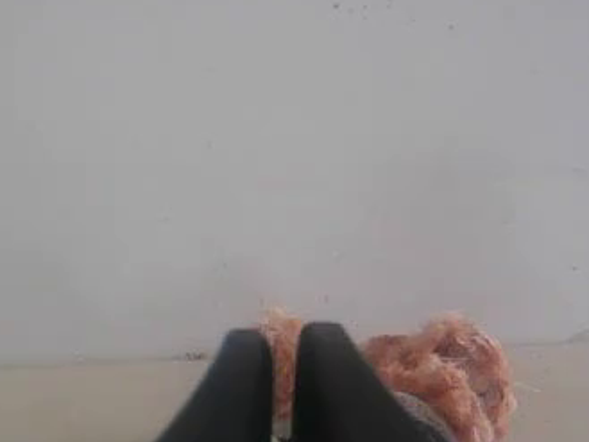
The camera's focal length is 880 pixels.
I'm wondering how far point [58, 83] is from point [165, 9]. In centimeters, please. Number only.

9.2

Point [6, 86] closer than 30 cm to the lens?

no

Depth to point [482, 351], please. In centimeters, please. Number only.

49.8

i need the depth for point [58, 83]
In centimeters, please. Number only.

62.0

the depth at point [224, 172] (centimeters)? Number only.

66.3

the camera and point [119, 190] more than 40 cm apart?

yes

